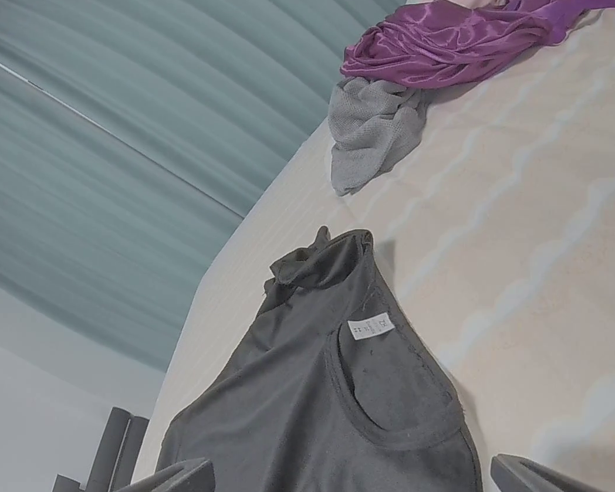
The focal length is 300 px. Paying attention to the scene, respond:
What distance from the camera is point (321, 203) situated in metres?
0.53

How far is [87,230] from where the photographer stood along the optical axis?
5.847 ft

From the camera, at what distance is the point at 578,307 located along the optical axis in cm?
10.8

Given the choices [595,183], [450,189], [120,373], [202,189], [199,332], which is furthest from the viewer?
[120,373]

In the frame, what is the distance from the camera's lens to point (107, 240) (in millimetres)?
1827

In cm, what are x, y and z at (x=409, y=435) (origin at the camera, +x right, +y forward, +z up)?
(5.3, 13.5, -10.0)

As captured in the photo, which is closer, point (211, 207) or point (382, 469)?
point (382, 469)

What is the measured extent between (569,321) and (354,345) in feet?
0.50

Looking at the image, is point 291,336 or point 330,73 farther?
point 330,73

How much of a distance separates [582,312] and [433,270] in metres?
0.11

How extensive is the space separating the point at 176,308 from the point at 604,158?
232.7cm

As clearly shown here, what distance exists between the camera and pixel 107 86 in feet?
4.64

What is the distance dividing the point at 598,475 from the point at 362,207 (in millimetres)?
346

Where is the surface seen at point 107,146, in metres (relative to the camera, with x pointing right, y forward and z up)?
(-1.109, 1.563, 0.588)

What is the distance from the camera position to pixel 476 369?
0.448 feet

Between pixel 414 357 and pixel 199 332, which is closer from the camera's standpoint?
pixel 414 357

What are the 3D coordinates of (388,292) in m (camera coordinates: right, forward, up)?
(0.064, 0.232, -0.036)

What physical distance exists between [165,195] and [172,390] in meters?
1.26

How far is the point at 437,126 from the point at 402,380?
0.991 feet

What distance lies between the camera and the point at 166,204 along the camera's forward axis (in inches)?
68.86

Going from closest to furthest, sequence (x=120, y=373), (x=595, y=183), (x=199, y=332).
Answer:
1. (x=595, y=183)
2. (x=199, y=332)
3. (x=120, y=373)

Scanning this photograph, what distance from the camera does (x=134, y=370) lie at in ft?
7.45

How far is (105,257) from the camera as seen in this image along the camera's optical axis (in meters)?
1.88
